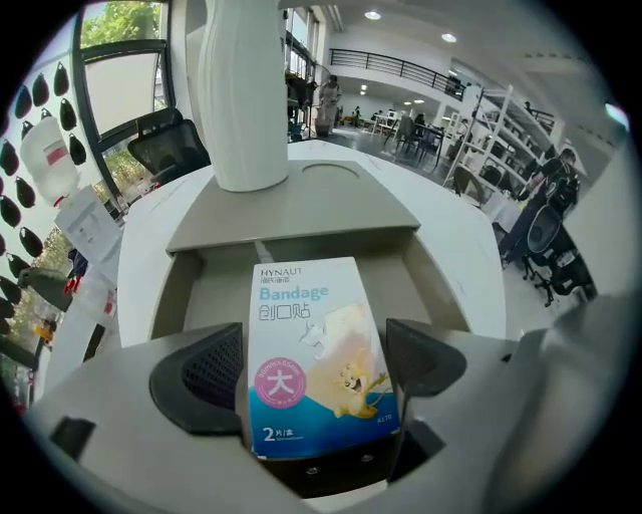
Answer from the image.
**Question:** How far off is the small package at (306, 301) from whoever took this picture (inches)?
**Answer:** about 4.2 inches

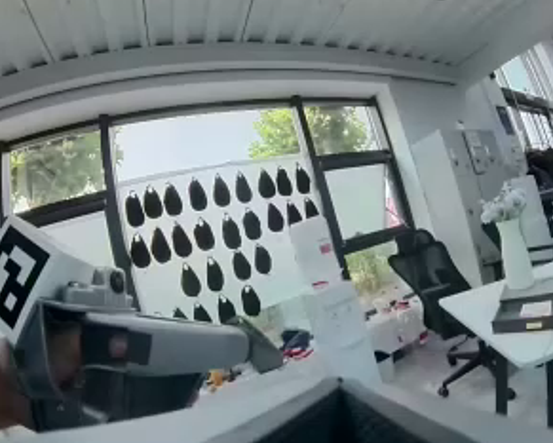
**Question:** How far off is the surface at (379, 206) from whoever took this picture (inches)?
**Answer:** about 109.7 inches

